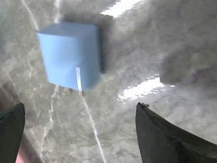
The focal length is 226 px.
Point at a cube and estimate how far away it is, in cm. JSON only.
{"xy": [70, 55], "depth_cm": 15.3}
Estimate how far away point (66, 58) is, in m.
0.156
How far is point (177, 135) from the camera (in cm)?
9.2
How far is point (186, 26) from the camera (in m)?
0.132
